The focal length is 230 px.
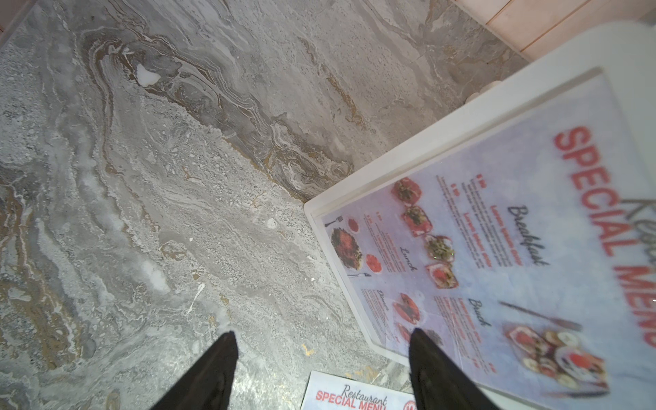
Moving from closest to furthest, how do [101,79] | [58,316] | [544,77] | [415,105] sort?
[544,77] < [58,316] < [101,79] < [415,105]

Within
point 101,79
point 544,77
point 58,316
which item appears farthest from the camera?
point 101,79

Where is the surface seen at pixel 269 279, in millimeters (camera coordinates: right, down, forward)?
(-53, 66, 232)

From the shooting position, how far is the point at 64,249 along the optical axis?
0.194 metres

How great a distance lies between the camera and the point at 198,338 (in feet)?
0.696

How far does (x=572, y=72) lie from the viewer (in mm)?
77

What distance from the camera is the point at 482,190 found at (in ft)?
0.336

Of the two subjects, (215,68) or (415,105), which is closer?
(215,68)

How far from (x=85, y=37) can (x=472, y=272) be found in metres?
0.358

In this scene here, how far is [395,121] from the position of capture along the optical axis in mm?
287

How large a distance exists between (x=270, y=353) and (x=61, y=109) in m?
0.281

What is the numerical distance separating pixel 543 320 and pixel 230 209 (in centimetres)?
23.3

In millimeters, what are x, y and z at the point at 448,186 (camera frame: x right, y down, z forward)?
(63, -11, 115)

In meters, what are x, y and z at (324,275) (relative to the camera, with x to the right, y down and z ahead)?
(0.002, 0.066, 0.246)

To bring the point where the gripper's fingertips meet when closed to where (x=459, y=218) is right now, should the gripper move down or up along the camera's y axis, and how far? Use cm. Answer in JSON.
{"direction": "up", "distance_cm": 4.6}

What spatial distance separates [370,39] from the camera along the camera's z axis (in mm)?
288

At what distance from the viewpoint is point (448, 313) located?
14.3cm

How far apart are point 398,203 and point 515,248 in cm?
6.2

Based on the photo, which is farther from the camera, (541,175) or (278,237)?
(278,237)

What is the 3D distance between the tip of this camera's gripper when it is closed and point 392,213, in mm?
89

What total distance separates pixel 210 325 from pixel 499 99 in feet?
0.845

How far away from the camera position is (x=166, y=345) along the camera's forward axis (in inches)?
8.09

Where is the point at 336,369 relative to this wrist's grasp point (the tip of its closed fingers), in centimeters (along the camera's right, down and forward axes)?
(1.4, 10.6, 14.5)

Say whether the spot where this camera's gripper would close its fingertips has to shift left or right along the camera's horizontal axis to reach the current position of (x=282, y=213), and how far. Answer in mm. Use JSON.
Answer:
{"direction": "left", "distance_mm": 42}

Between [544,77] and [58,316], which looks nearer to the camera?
[544,77]

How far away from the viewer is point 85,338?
19.2cm

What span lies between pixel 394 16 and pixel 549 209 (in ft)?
1.053
